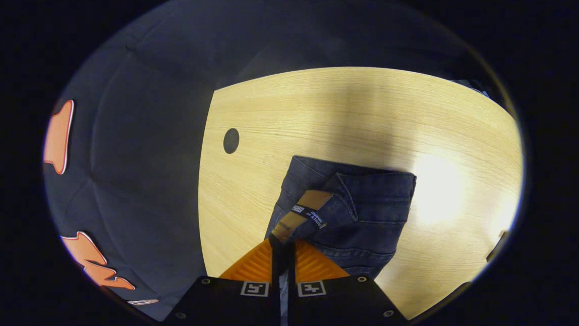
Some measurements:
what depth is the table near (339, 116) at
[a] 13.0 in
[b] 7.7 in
[b] 7.7 in
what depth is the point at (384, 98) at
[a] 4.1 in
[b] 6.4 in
[b] 6.4 in
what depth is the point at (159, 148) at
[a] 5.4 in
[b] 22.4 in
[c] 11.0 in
[c] 11.0 in
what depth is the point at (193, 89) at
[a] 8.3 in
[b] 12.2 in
[b] 12.2 in
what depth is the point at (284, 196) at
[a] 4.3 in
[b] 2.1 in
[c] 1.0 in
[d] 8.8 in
[d] 8.8 in
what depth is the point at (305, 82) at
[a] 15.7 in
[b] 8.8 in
[b] 8.8 in
